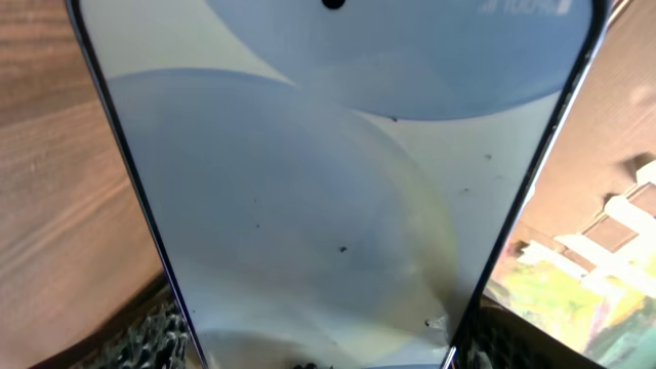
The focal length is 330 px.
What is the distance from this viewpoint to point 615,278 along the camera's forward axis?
0.939 meters

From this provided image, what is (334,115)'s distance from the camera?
5.9cm

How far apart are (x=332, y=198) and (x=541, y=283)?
1.210 m

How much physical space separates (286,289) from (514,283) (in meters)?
1.197

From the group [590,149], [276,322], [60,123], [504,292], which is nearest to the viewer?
[276,322]

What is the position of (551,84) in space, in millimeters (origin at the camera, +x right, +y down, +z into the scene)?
(36, -16, 54)

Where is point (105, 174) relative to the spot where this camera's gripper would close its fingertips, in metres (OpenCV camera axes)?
(-0.172, -0.042, 0.160)

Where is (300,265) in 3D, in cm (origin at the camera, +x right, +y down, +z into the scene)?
(-0.7, 1.9, 7.7)

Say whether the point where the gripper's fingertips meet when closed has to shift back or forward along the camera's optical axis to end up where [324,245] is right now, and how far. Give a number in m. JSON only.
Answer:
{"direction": "back", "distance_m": 0.021}

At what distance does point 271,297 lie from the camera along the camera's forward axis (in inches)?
3.23

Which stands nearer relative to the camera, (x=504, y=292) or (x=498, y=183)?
(x=498, y=183)

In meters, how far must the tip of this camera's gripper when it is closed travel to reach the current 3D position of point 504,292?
1.208

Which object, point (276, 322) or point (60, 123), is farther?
point (60, 123)

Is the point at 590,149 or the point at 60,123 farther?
the point at 590,149

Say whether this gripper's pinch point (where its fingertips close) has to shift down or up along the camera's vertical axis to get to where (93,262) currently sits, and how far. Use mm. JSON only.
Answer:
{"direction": "down", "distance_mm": 36}

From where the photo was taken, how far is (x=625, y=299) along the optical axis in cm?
96.2

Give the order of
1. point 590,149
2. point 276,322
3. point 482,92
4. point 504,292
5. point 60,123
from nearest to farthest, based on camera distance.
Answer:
point 482,92
point 276,322
point 60,123
point 590,149
point 504,292

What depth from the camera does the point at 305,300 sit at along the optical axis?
0.083m

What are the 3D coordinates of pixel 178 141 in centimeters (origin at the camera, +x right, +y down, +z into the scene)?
(-2.8, -0.8, 6.2)

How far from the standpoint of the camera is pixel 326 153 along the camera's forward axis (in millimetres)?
63

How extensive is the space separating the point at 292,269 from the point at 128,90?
49 millimetres

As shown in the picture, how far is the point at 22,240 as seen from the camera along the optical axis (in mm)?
217

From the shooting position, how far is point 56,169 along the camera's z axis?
0.701 feet

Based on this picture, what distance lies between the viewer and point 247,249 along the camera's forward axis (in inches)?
2.93

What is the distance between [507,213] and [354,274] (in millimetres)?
36

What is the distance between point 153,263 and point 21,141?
254 mm

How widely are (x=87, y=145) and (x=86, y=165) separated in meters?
0.017
